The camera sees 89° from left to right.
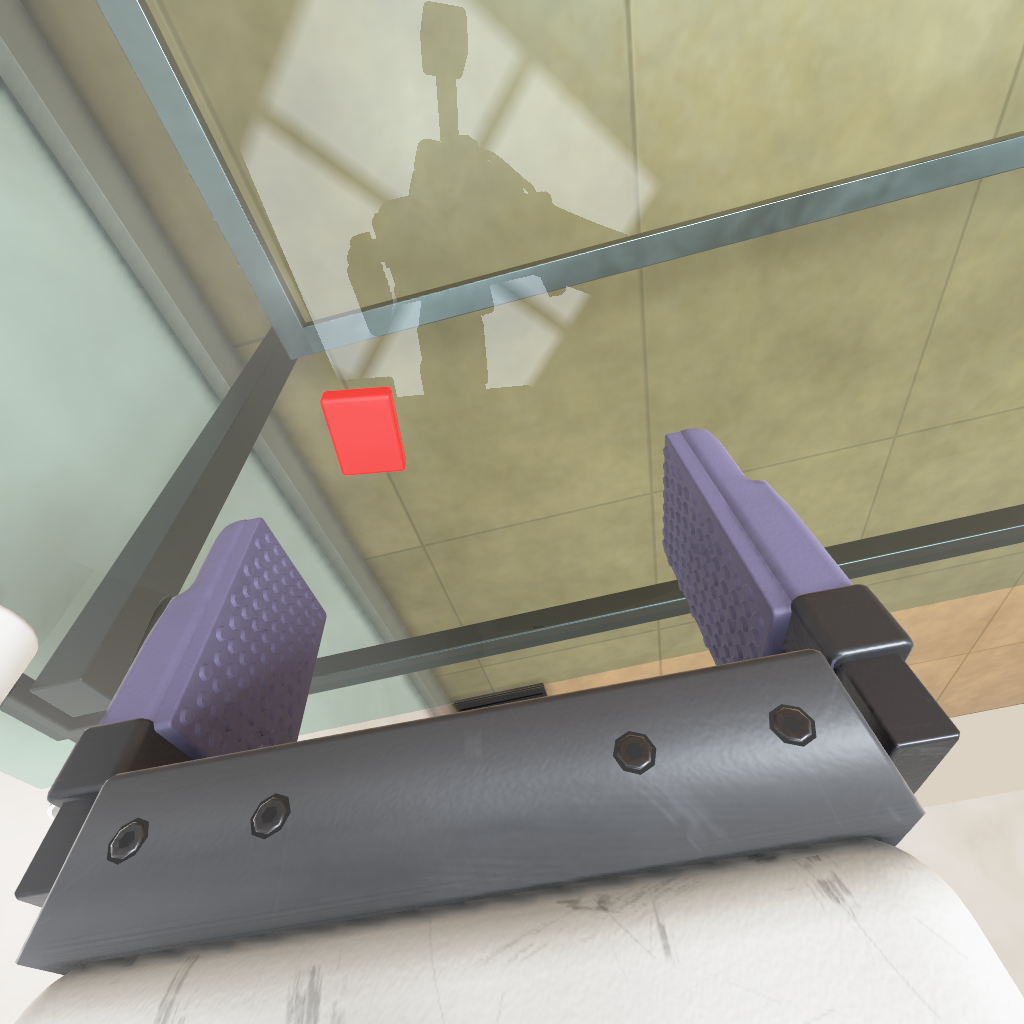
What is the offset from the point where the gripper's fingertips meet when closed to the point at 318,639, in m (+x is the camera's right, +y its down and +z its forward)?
(-0.042, 0.028, 0.004)

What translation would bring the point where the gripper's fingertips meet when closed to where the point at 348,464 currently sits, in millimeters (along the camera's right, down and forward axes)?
(-62, -26, 92)

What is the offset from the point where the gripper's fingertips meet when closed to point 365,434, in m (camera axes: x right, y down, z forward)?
(-0.052, -0.038, 0.083)

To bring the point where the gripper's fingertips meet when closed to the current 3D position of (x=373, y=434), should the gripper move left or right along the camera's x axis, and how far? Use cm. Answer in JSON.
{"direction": "left", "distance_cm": 4.9}

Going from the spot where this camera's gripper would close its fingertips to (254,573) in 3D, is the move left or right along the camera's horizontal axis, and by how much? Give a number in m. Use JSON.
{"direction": "left", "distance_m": 0.048}

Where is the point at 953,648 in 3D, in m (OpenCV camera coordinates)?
(1.687, 0.522, 1.963)

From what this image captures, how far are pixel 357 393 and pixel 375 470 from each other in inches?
1.41

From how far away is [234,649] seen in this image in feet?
0.33

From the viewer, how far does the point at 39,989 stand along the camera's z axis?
45.8cm

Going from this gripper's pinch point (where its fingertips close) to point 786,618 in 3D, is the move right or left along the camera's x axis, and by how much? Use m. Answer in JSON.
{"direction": "right", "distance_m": 0.050}

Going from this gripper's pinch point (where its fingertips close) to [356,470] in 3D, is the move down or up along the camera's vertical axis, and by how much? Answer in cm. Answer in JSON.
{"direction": "up", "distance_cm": 2.4}

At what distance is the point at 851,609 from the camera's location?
73mm

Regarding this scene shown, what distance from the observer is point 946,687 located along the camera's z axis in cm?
217.5

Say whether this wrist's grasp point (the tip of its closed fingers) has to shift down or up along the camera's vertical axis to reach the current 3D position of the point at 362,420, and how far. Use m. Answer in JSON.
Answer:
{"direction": "up", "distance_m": 0.043}

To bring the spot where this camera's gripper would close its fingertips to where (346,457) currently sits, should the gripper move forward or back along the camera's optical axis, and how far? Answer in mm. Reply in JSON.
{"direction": "forward", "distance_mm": 90}

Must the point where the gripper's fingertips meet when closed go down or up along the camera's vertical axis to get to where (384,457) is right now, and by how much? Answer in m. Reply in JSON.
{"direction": "up", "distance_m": 0.029}

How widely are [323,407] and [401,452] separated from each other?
0.119 feet

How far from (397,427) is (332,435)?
2.7 centimetres

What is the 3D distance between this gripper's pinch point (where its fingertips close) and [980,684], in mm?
2962

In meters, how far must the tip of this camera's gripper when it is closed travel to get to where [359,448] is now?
0.11
